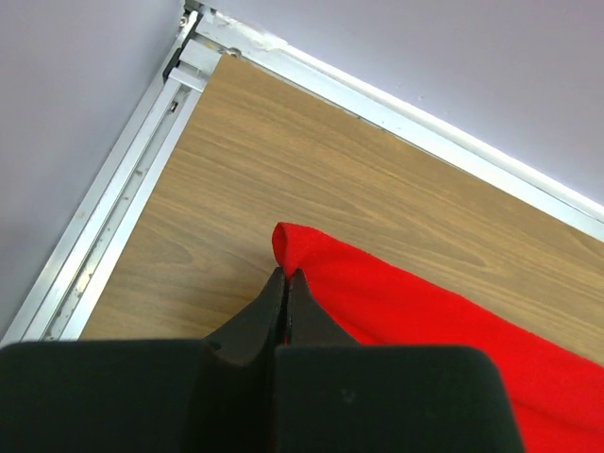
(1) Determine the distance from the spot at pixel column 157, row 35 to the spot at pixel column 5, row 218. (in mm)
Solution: ~171 mm
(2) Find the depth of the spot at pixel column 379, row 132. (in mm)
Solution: ~307 mm
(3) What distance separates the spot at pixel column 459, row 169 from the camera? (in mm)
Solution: ~329 mm
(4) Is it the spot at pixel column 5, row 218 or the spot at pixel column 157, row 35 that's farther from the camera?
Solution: The spot at pixel column 157, row 35
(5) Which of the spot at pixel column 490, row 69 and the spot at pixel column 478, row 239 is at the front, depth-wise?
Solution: The spot at pixel column 490, row 69
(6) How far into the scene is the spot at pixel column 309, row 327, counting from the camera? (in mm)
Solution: ~87 mm
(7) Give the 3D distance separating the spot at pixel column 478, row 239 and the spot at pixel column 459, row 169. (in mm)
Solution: ~65 mm
